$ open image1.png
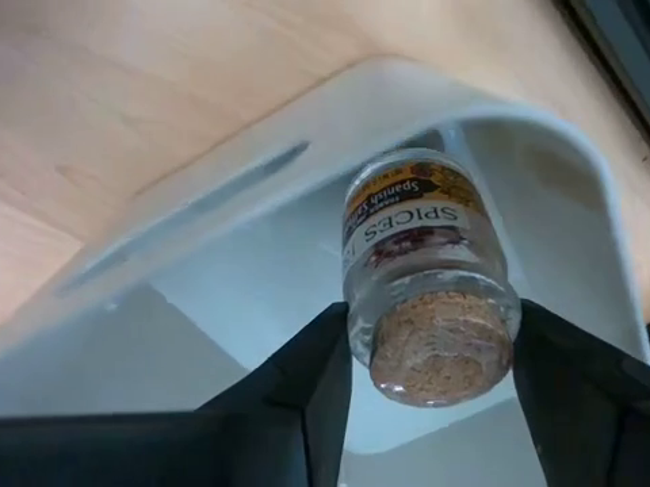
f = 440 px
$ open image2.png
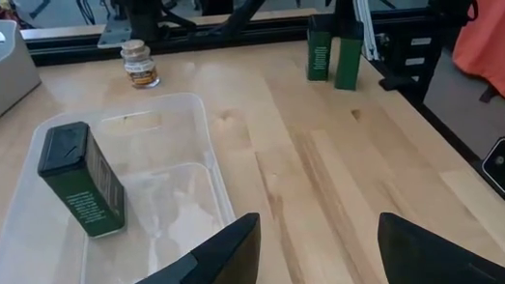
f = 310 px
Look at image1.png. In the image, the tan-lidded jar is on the right.
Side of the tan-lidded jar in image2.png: left.
